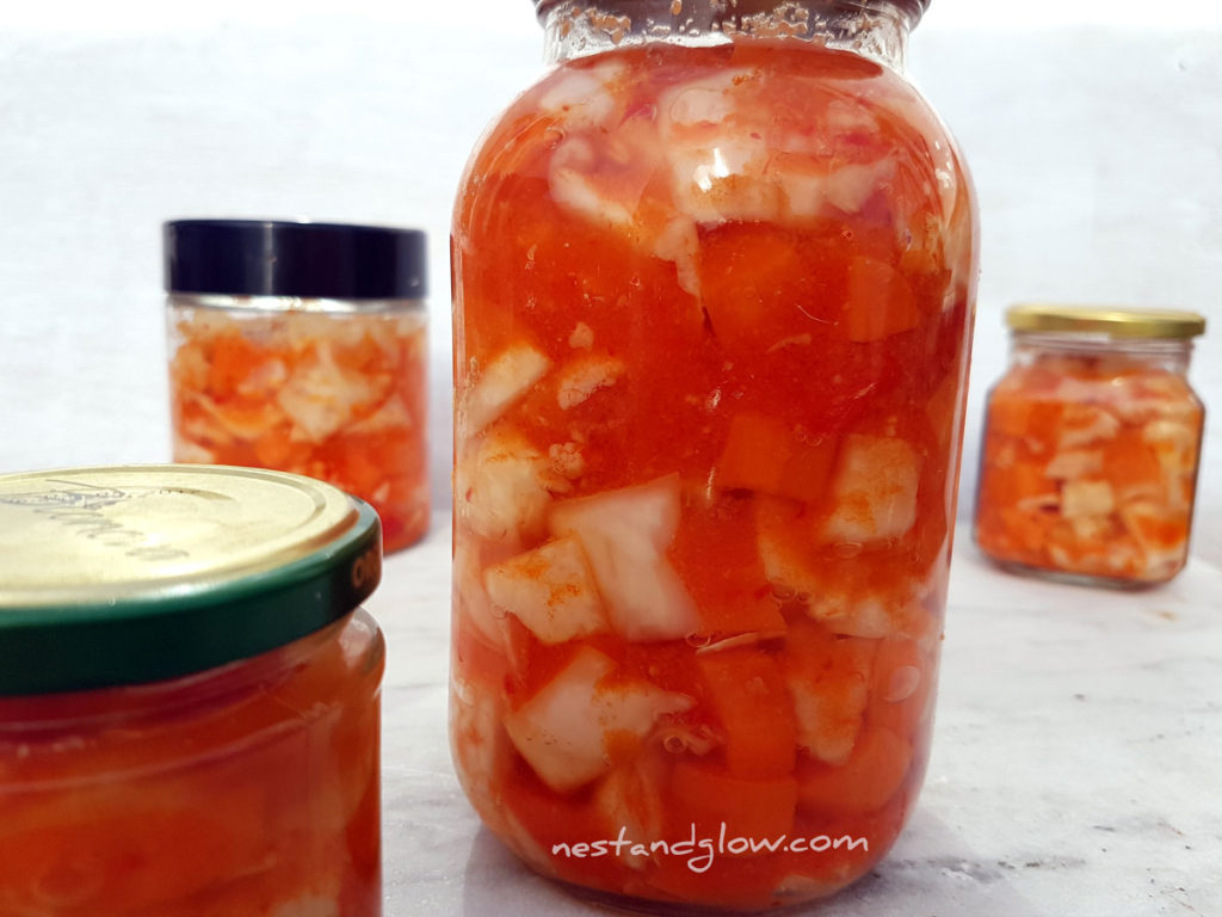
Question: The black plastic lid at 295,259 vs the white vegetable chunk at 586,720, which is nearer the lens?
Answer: white vegetable chunk

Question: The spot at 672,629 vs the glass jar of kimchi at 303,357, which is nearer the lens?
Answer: spot at 672,629

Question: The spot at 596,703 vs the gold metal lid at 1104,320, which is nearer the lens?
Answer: spot at 596,703

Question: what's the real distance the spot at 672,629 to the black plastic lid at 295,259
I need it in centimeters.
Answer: 22.7

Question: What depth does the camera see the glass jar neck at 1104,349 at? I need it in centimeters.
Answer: 49.1

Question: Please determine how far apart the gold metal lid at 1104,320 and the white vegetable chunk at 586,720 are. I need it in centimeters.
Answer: 26.1

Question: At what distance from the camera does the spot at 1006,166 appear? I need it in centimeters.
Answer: 54.5

